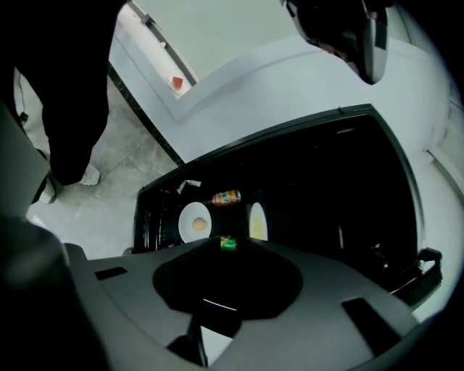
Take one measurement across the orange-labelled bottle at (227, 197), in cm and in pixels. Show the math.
Actual size ≈ 12.4 cm
Edge pixels: (212, 200), (240, 195)
Apparent size = √((240 - 212)² + (200 - 195)²) = 28 px
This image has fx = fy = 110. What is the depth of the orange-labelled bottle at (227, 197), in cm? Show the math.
Distance from the camera = focal length × actual size / apparent size = 110 × 12.4 / 28 = 48.7 cm
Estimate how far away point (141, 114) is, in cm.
58.4
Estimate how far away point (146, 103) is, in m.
0.526
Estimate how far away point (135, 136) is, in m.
0.590
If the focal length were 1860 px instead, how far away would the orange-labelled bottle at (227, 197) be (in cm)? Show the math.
Distance from the camera = focal length × actual size / apparent size = 1860 × 12.4 / 28 = 823.7 cm
